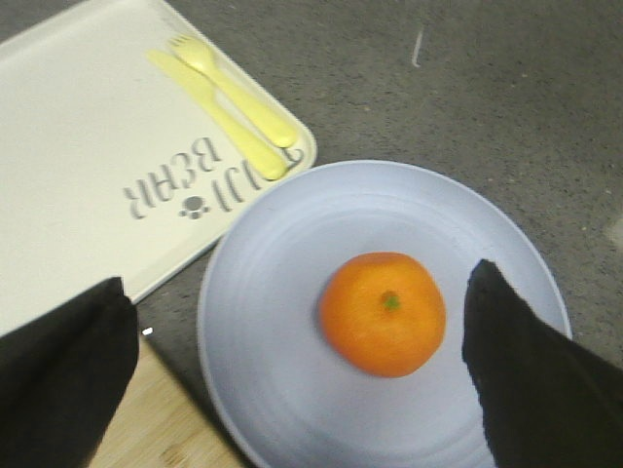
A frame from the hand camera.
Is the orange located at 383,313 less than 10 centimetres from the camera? No
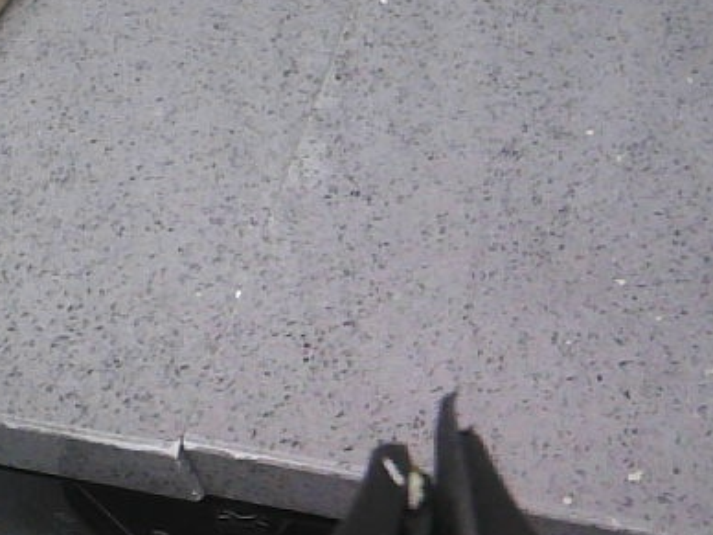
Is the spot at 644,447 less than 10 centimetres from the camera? No
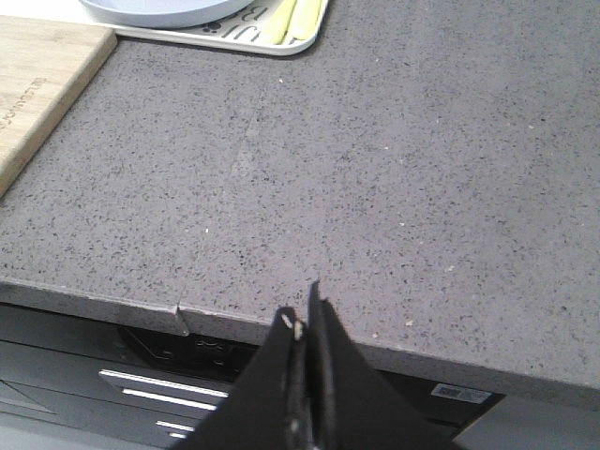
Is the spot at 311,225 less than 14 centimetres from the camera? No
